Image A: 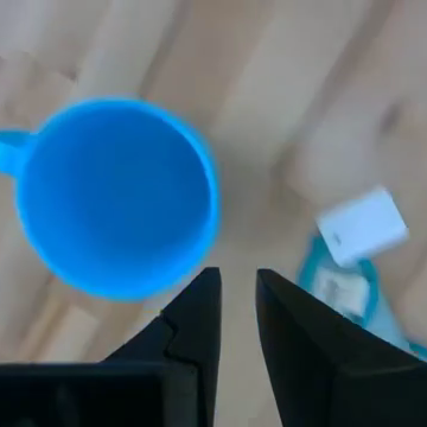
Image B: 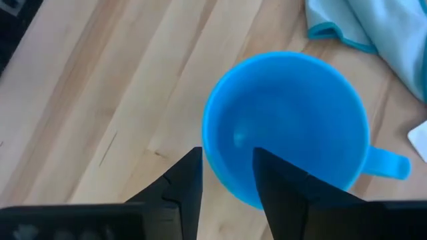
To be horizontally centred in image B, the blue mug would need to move left.
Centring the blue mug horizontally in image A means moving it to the right.
